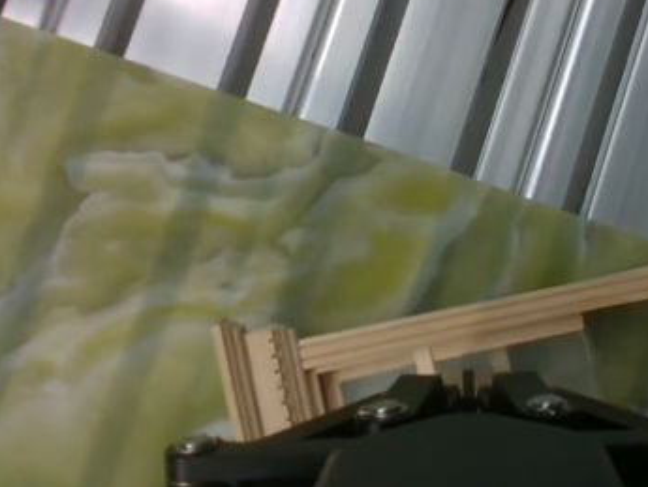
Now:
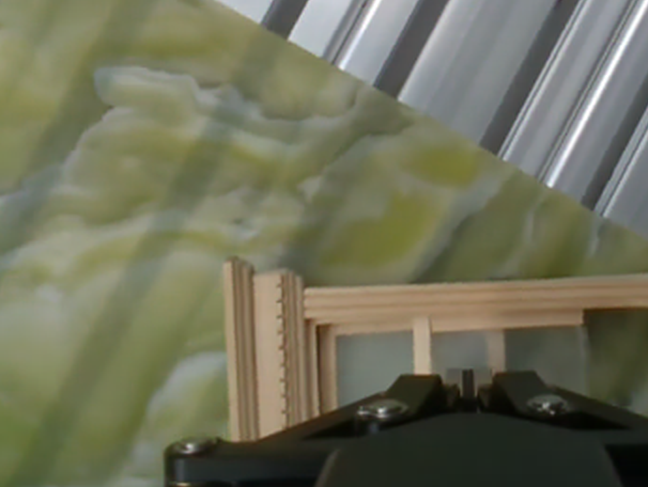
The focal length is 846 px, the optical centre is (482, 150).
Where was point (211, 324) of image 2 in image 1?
[215, 392]
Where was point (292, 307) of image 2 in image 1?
[288, 360]
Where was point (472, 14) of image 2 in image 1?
[421, 44]
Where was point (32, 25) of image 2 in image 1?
[1, 130]
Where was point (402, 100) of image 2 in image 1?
[368, 138]
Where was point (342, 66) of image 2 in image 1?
[303, 116]
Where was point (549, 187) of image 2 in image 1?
[527, 198]
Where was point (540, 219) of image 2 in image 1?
[523, 231]
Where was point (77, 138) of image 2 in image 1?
[59, 230]
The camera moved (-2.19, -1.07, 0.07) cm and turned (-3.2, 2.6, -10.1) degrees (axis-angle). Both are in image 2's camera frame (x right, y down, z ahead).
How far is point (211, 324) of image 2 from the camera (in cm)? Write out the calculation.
Match in image 1: (215, 392)
Lens distortion: small
Without the rotation = (215, 392) rotated by (3.2, -2.6, 10.1) degrees = (141, 292)
Shift in x = 141 − 211 = -70 px
Pixels from centre = 141 − 482 = -341 px
Depth = (focal length × move right − pixels from centre × move ahead) / shift = (846 × (-2.19) − (-341) × 0.07) / (-70) = (-1852.74 − (-23.87)) / (-70) = -1828.87 / (-70) = 26.1 cm
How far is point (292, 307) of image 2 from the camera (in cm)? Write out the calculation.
Match in image 1: (288, 360)
Lens distortion: small
Without the rotation = (288, 360) rotated by (3.2, -2.6, 10.1) degrees = (220, 272)
Shift in x = 220 − 292 = -72 px
Pixels from centre = 220 − 482 = -262 px
Depth = (focal length × move right − pixels from centre × move ahead) / shift = (846 × (-2.19) − (-262) × 0.07) / (-72) = (-1852.74 − (-18.34)) / (-72) = -1834.4 / (-72) = 25.5 cm
